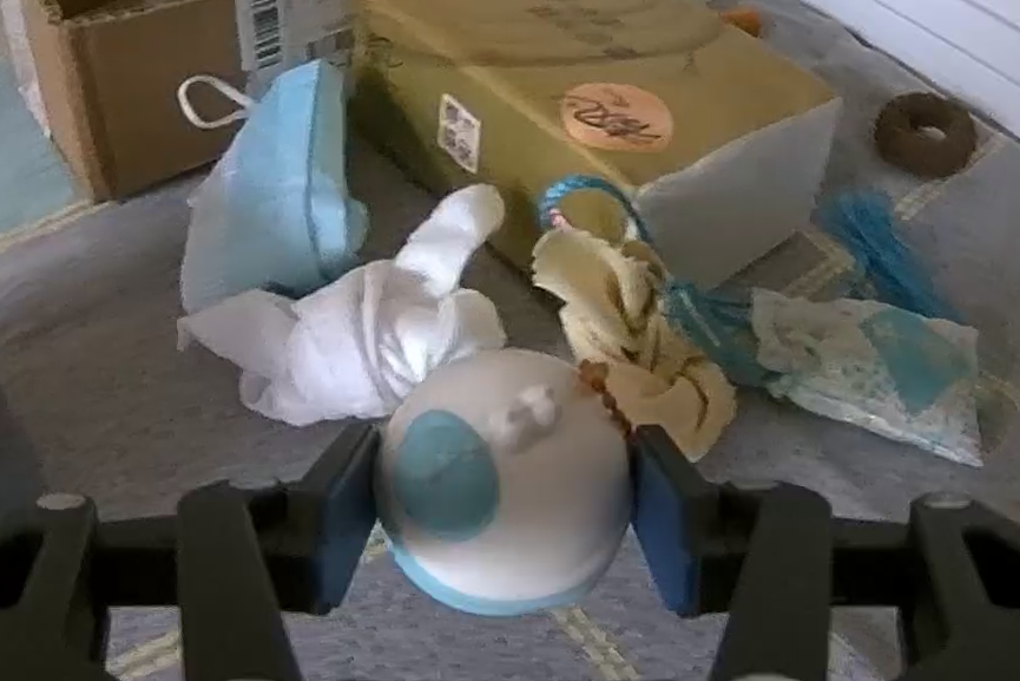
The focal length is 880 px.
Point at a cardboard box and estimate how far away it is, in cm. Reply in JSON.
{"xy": [532, 67], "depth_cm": 24.0}
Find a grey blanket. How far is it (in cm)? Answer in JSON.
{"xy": [126, 419], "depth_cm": 21.3}
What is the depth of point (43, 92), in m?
0.269
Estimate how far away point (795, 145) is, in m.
0.248
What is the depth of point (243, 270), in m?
0.229
